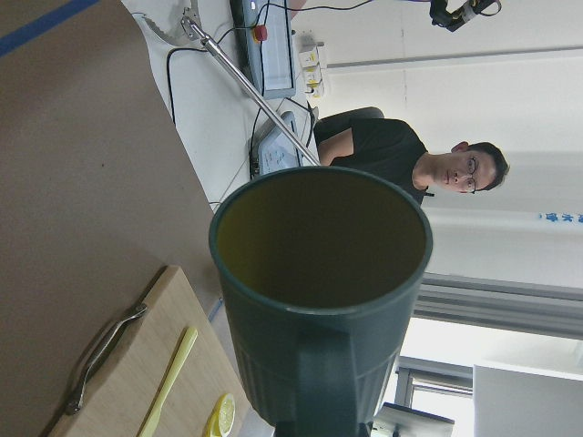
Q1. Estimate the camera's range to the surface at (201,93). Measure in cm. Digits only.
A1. 72.3

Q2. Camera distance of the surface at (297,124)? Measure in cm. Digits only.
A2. 114.9

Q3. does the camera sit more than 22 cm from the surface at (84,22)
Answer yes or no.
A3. yes

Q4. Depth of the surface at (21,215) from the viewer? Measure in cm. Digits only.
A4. 32.2

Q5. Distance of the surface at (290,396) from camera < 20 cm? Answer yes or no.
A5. yes

